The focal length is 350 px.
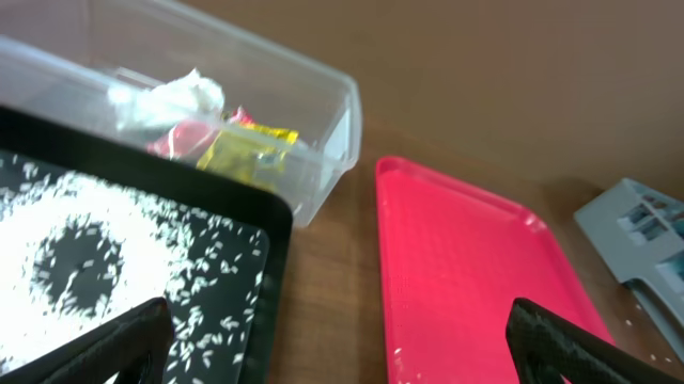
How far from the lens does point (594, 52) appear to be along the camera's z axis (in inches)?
20.30

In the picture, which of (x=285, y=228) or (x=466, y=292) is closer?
(x=285, y=228)

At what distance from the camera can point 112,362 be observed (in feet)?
0.235

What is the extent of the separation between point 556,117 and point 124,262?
65.1 centimetres

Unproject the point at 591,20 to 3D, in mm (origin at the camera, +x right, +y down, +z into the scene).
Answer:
(353, -246, 487)

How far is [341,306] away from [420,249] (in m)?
0.135

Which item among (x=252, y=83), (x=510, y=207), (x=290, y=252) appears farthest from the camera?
(x=510, y=207)

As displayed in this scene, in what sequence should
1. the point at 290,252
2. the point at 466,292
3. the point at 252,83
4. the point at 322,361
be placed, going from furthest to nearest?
the point at 252,83 > the point at 466,292 > the point at 290,252 > the point at 322,361

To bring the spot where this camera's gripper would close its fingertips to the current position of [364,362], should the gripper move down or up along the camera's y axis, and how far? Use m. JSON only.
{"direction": "down", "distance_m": 0.100}

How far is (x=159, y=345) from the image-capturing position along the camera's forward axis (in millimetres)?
89

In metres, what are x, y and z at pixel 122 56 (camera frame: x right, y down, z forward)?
(-0.253, -0.158, 0.394)

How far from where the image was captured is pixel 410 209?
0.442 metres

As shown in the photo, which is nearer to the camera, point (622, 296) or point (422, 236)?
point (422, 236)

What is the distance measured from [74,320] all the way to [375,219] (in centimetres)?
28.6

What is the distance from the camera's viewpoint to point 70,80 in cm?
24.0

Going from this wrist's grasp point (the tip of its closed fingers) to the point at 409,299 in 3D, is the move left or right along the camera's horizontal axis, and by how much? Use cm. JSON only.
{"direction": "right", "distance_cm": 6.6}

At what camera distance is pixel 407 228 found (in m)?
0.412

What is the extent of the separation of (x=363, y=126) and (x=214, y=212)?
1.030 feet

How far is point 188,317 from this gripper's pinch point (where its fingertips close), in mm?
188

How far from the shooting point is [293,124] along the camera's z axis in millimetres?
444

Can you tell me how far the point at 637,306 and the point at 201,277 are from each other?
605 millimetres

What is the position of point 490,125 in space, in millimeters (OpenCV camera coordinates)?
(257, -119, 604)

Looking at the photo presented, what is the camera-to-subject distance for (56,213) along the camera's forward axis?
0.828 ft

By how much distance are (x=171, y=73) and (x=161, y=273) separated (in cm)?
26.2

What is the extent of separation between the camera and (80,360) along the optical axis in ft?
0.207

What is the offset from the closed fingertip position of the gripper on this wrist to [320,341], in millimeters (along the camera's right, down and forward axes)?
(-17, 83, 176)

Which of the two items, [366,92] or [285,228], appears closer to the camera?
[285,228]
